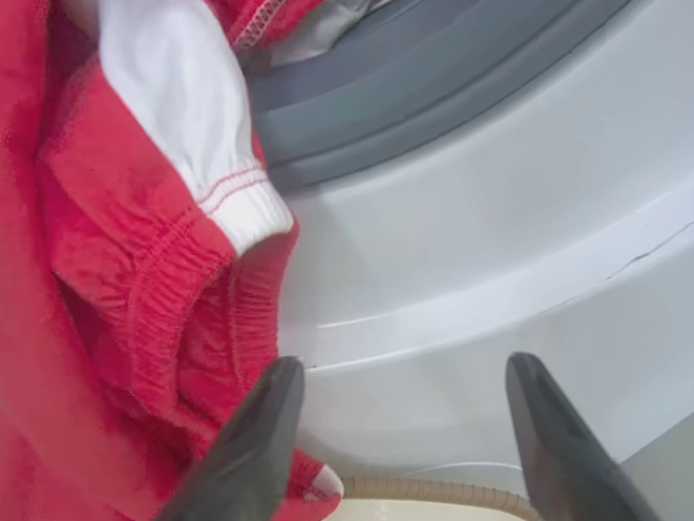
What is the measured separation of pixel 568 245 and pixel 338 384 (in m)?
0.12

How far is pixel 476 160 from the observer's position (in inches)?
6.46

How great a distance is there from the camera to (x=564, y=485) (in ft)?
0.22

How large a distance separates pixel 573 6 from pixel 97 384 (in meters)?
0.17

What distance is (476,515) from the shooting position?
0.30 meters

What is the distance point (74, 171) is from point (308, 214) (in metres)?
0.07

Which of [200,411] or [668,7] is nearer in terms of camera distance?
[668,7]

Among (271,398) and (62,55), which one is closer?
(271,398)

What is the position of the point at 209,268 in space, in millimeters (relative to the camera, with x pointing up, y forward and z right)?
(-2, 131, -33)

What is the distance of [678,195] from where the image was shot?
162 mm

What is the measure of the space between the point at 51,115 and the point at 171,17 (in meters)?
0.04

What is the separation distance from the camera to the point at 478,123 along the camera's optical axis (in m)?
0.15

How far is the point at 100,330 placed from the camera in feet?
0.48

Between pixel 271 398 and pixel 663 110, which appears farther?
pixel 663 110

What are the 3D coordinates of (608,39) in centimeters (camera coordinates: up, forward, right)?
(6.0, 13.4, 7.1)

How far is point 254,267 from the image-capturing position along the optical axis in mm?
153

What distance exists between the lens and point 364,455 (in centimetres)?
29.3
